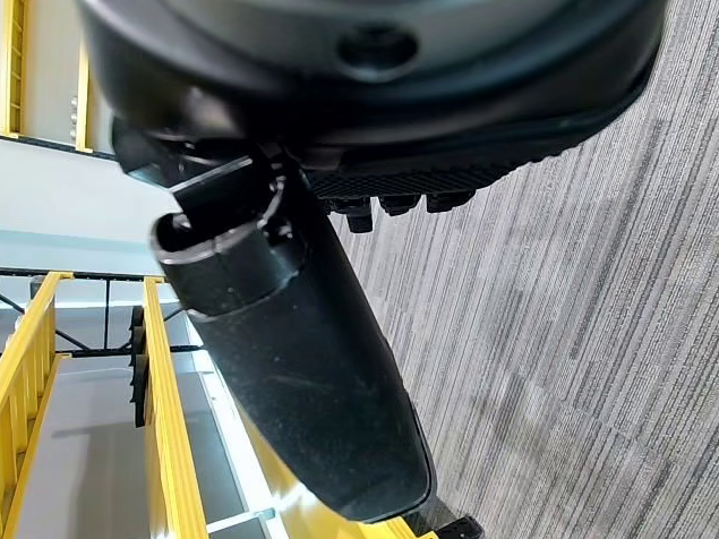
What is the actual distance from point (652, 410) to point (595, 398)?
0.265 ft

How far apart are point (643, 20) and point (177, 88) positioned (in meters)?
0.064

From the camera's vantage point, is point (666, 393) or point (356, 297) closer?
point (356, 297)

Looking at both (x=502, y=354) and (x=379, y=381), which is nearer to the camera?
(x=379, y=381)

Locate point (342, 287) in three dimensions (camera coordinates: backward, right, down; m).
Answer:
(-0.065, -0.003, 0.003)

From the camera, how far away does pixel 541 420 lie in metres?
0.655

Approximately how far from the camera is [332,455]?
7.5cm

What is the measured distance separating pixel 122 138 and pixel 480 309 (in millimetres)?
809

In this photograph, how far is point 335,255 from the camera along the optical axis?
0.065 m

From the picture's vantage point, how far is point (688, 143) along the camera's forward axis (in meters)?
0.491

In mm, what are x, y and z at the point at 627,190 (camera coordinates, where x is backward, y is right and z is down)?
(-556, 430, -126)

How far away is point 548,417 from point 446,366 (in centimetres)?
26.7

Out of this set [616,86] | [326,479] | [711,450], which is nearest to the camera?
[616,86]

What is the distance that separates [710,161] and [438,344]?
24.26 inches

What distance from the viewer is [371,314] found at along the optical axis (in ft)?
0.240

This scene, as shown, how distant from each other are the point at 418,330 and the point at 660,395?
21.55 inches

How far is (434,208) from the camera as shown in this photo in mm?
130

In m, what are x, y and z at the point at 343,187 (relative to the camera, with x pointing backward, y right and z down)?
(-0.080, -0.004, -0.019)

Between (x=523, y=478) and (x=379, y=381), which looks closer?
(x=379, y=381)

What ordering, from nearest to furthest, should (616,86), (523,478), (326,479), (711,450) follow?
(616,86)
(326,479)
(711,450)
(523,478)

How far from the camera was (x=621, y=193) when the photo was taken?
565 mm

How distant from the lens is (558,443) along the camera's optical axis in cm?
62.3

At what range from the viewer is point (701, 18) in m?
0.485
